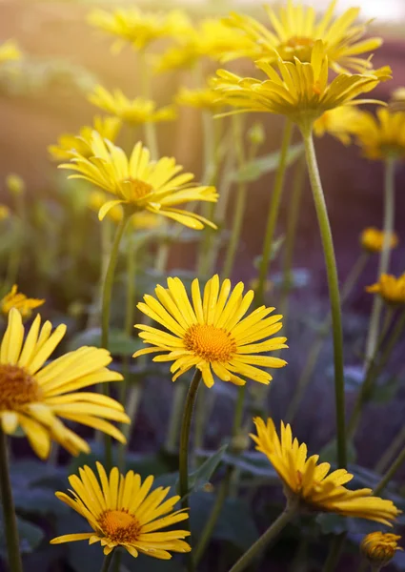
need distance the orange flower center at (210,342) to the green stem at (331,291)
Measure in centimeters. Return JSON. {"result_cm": 6.2}
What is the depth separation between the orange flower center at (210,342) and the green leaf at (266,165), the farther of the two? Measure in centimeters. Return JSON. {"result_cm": 16.1}
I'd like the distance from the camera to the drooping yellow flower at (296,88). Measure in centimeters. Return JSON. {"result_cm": 35.0}
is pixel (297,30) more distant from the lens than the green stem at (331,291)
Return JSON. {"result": true}
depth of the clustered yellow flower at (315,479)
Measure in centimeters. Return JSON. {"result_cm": 30.8}
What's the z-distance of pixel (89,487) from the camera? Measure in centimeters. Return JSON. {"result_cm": 32.7}
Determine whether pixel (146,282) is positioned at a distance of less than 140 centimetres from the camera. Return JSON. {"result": true}
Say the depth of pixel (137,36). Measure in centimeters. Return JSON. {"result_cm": 55.4}
